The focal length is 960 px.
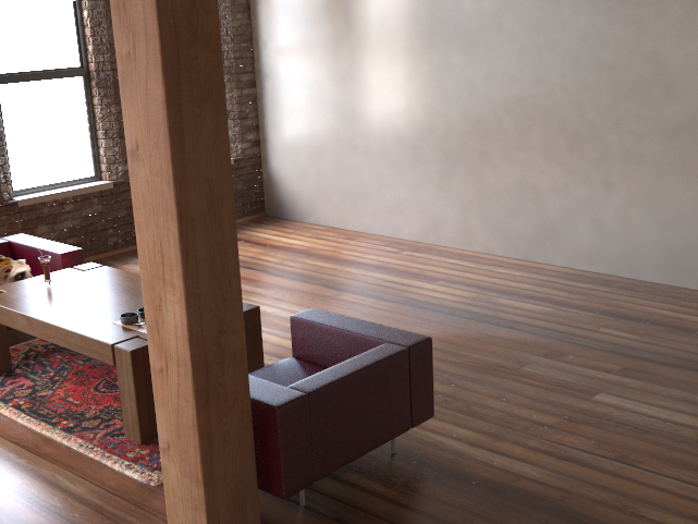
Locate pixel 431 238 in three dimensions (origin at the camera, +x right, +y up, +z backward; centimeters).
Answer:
(78, 22, -903)

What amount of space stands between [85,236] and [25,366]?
275 centimetres

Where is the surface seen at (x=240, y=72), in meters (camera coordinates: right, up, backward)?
(-1.12, 1.96, -10.03)

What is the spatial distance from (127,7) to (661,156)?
4.85 metres

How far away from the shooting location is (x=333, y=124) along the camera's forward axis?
377 inches

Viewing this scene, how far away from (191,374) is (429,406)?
59.1 inches

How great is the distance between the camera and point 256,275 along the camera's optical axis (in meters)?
8.32

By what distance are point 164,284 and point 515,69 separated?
4908 millimetres

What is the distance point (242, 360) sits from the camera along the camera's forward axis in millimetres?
4103

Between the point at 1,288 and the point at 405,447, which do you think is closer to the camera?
the point at 405,447

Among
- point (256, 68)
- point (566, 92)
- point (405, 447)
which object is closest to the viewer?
point (405, 447)

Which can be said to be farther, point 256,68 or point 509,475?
point 256,68

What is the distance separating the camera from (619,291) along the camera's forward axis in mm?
7378

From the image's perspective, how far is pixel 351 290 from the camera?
7.75m

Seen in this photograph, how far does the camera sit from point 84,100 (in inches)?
353

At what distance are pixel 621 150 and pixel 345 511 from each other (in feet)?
14.0

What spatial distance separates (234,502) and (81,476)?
1119 millimetres

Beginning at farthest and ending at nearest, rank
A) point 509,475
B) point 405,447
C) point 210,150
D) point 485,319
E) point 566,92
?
point 566,92, point 485,319, point 405,447, point 509,475, point 210,150

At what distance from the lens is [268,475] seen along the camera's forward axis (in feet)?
14.1

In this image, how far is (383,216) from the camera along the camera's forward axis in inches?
370

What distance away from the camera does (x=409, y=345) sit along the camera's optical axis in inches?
188

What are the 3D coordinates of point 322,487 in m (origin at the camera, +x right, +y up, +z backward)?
(-0.12, -1.09, -4.66)

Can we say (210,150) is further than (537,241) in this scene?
No
